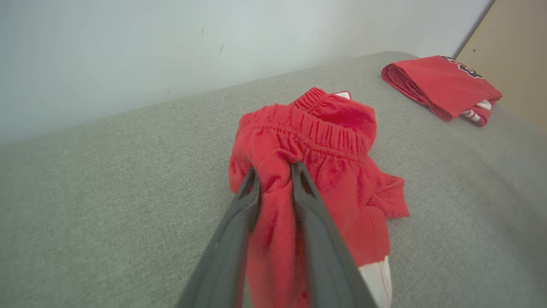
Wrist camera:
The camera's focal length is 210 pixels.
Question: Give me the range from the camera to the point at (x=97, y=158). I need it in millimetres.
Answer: 213mm

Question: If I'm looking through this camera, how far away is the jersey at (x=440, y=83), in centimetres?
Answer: 33.2cm

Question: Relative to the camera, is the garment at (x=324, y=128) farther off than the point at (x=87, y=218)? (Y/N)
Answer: N

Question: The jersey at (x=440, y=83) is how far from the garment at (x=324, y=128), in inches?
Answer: 13.4in

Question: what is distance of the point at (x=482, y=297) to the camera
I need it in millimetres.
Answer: 169mm

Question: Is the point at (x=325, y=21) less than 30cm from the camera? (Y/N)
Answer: N

